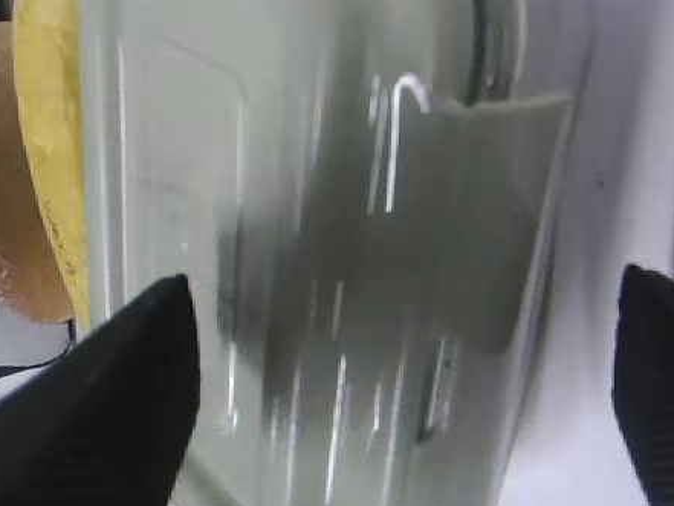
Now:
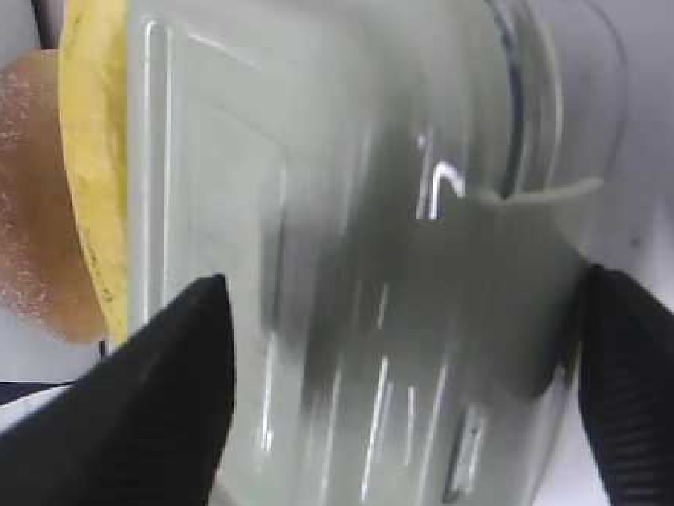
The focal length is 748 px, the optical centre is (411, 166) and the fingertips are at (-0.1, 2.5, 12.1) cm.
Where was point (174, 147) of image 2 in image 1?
[126, 98]
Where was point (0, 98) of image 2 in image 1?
out of view
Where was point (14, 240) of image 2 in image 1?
out of view
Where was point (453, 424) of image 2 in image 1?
[423, 363]
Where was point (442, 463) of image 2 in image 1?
[414, 404]
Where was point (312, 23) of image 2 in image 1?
out of view
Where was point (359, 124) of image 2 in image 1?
[315, 44]
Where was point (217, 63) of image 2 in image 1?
out of view
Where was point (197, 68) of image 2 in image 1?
[149, 4]
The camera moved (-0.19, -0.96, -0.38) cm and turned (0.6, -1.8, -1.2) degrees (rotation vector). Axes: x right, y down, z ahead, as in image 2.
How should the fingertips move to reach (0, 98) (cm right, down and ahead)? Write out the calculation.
In image 1: out of view, so can't triangulate
Depth: about 28.0 cm
Right of the camera: about -15.2 cm
Down from the camera: about -2.5 cm
Offset = (right, down, depth) - fingertips = (-15.2, -2.5, 28.0) - (-0.1, 2.5, 12.1) = (-15.1, -5.0, 15.9) cm
Would closing now pinch that exact spot? no
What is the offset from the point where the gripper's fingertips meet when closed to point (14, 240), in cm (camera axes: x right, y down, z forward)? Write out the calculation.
In image 1: out of view, so can't triangulate
Depth: about 27.2 cm
Right of the camera = (x - centre x) * depth / focal length = (14 - 411) * 27.2 / 748 = -14.4 cm
Down from the camera = (y - centre y) * depth / focal length = (240 - 166) * 27.2 / 748 = 2.7 cm
Offset = (right, down, depth) - fingertips = (-14.4, 2.7, 27.2) - (-0.1, 2.5, 12.1) = (-14.3, 0.2, 15.1) cm
Would closing now pinch that exact spot? no
